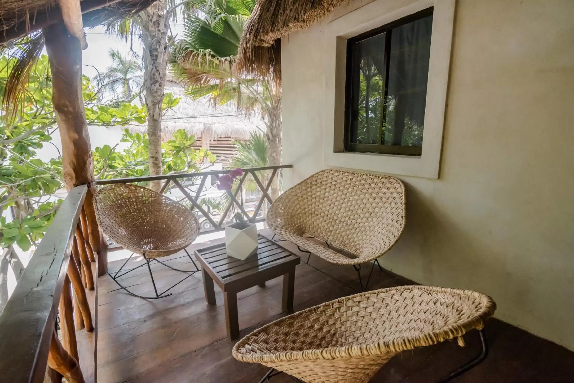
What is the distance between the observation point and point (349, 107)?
2.57 meters

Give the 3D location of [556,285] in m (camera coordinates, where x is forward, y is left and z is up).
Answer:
(1.43, -1.42, -0.49)

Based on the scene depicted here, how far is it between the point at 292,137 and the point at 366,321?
2.34 metres

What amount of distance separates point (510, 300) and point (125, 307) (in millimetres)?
2453

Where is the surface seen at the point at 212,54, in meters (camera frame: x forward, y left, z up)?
(3.26, 0.90, 1.64)

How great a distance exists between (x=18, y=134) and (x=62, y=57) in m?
1.99

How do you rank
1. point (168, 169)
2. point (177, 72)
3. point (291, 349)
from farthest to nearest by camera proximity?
point (168, 169) → point (177, 72) → point (291, 349)

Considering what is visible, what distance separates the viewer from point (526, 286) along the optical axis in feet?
5.05

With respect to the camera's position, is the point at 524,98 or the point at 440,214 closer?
the point at 524,98

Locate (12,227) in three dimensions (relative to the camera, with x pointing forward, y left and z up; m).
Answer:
(2.49, 2.52, -0.33)

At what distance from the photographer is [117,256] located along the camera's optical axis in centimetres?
595

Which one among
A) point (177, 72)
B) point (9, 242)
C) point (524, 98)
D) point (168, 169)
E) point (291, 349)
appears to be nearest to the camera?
point (291, 349)

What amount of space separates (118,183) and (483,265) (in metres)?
2.74

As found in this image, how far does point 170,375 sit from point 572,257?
6.85 feet

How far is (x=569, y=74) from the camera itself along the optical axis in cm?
128

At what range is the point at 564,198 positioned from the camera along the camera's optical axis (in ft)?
4.44

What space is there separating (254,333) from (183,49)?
3.39 meters

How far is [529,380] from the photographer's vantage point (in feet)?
4.23

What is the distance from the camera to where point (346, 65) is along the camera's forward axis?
2.51 m

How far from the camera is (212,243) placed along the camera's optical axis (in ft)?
10.1

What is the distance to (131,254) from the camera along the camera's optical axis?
8.45ft

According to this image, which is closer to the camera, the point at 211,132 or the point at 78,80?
the point at 78,80

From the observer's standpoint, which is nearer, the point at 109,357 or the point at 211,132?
the point at 109,357
